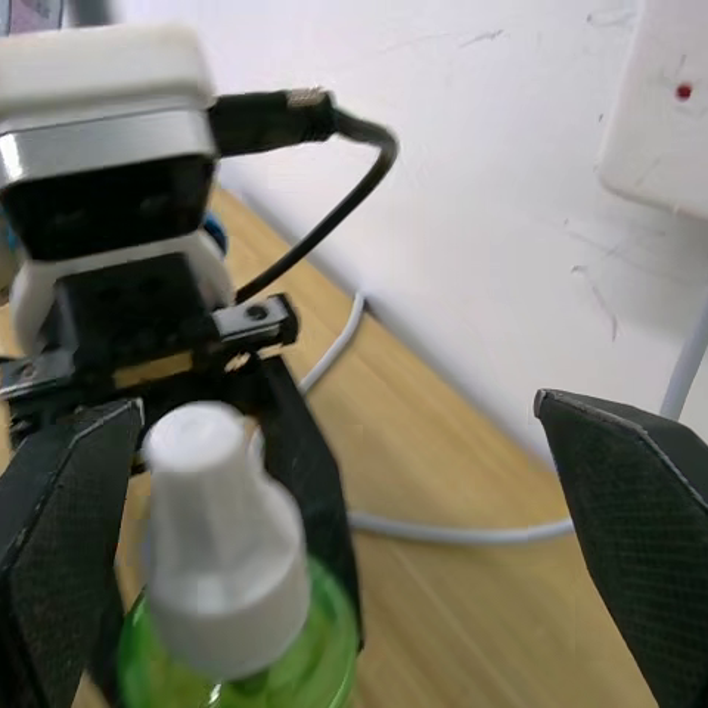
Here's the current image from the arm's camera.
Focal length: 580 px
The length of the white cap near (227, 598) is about 4.6 centimeters.
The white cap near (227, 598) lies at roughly 8.9 centimeters from the camera.
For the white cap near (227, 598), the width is 2.5 centimeters.
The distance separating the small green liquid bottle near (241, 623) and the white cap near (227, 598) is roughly 0.5 centimeters.
